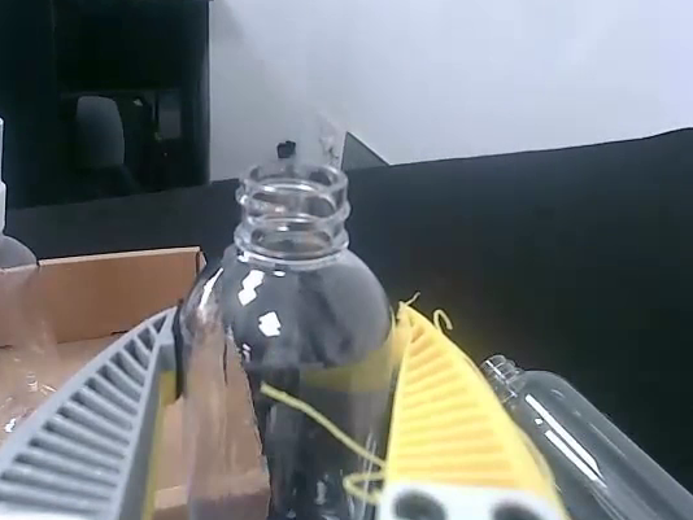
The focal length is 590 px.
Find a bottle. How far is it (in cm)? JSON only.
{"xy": [290, 318], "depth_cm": 10.2}
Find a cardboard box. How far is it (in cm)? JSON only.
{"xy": [99, 295], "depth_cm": 32.0}
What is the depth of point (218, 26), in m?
1.47
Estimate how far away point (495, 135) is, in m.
0.88
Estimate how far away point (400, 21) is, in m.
1.05
